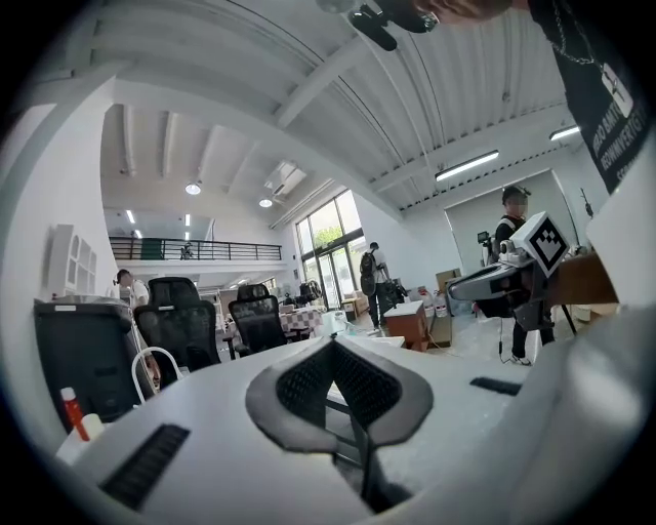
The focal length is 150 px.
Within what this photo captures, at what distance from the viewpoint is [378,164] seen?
2.136 meters

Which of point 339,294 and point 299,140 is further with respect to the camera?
point 339,294

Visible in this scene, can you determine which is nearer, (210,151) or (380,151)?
(380,151)

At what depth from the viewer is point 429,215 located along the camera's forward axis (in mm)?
3670

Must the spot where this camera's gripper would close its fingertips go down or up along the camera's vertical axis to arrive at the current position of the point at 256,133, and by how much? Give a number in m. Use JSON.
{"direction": "up", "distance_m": 1.181}

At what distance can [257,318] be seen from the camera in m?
1.456

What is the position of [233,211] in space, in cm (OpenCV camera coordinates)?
(-433.3, -223.8, 620.2)

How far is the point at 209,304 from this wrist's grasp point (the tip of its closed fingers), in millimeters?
983

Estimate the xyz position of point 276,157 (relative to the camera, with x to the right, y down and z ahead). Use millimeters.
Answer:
(-1856, -3660, 4717)

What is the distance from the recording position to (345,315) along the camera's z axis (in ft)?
14.663

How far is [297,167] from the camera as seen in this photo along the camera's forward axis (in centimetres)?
493.8

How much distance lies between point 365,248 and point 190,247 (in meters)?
6.656

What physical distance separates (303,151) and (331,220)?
4.725m

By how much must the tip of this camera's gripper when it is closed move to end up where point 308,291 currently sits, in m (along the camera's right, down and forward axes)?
(-0.844, 1.173, 5.975)

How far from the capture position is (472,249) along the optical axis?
3113 millimetres

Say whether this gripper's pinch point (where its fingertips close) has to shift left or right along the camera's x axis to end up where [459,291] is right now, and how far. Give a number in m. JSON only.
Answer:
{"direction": "right", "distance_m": 0.190}

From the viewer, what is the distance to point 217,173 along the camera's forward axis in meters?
4.773

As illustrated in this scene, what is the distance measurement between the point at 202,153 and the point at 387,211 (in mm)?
6137

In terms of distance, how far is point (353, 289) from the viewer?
5532 mm

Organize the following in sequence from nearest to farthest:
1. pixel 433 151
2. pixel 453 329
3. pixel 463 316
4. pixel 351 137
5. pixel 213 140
1. pixel 351 137
2. pixel 433 151
3. pixel 453 329
4. pixel 463 316
5. pixel 213 140

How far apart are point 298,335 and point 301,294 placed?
187.46 inches

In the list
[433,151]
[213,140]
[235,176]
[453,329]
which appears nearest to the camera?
[433,151]

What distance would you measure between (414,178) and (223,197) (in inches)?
286.35

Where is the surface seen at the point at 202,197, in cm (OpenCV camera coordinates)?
(-530.0, -267.5, 516.9)

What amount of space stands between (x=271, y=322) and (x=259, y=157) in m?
5.548

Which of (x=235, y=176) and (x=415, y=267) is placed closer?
(x=415, y=267)

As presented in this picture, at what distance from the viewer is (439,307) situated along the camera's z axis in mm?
2939
